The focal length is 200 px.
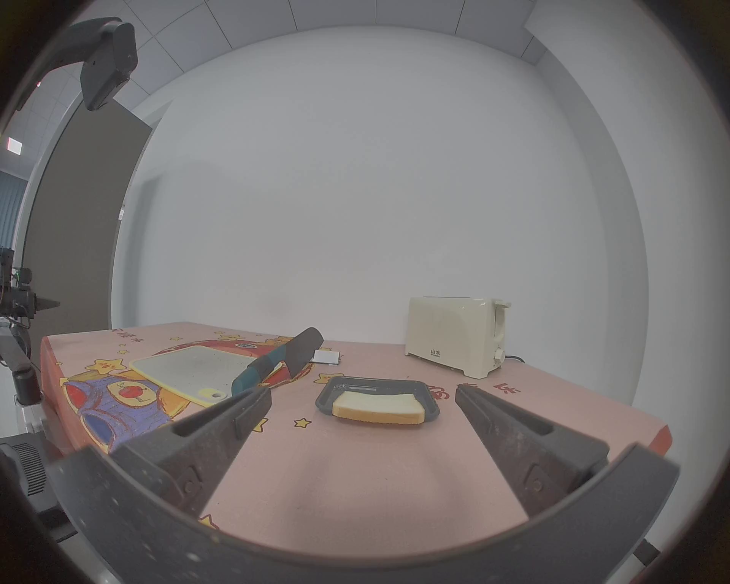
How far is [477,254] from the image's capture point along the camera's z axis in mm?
637

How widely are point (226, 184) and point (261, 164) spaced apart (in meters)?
0.179

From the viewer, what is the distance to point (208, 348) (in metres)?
0.392

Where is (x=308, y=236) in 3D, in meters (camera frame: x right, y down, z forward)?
(-0.196, -0.190, 0.660)

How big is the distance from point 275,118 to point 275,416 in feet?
3.671

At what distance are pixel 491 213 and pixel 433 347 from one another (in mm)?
575

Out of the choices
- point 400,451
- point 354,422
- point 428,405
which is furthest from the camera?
point 428,405

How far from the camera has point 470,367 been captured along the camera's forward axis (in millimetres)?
350

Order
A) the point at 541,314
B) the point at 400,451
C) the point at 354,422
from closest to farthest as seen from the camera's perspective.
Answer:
the point at 400,451 < the point at 354,422 < the point at 541,314

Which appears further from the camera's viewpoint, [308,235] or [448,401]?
[308,235]

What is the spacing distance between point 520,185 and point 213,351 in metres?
1.204

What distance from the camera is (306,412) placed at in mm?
220

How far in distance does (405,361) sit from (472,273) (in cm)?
39.9

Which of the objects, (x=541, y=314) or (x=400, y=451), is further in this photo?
(x=541, y=314)

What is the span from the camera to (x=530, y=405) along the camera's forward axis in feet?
0.699

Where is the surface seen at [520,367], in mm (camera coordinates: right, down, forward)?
(378, 184, 381)

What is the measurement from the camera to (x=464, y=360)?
363mm

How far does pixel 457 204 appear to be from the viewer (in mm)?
651

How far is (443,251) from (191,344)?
81.1 centimetres

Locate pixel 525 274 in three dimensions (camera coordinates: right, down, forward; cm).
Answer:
(61.6, -6.3, 62.4)

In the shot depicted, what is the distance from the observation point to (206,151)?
2.290 feet

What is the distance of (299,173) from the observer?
0.671 meters

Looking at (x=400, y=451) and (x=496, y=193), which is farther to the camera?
(x=496, y=193)
